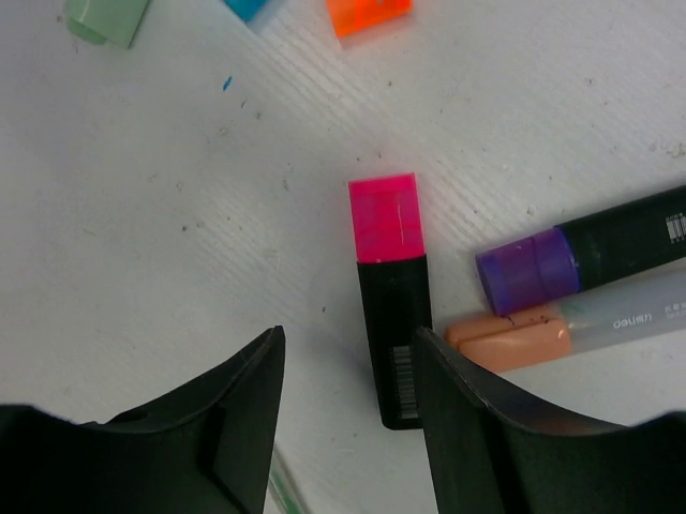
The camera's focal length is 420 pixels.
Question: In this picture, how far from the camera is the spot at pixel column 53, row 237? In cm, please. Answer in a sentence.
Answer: Along the camera's viewing axis, the spot at pixel column 53, row 237 is 19.0 centimetres out.

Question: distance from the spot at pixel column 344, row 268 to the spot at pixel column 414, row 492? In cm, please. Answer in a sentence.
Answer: The real-world distance between the spot at pixel column 344, row 268 and the spot at pixel column 414, row 492 is approximately 10.9 centimetres.

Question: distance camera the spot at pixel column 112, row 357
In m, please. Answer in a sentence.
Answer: The spot at pixel column 112, row 357 is at a depth of 0.197 metres.

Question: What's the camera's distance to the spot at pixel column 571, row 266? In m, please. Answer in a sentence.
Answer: The z-distance from the camera to the spot at pixel column 571, row 266 is 0.155 metres.

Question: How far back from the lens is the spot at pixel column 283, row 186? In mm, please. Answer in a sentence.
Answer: The spot at pixel column 283, row 186 appears at a camera distance of 176 millimetres.

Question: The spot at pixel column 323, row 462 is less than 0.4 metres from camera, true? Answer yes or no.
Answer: yes

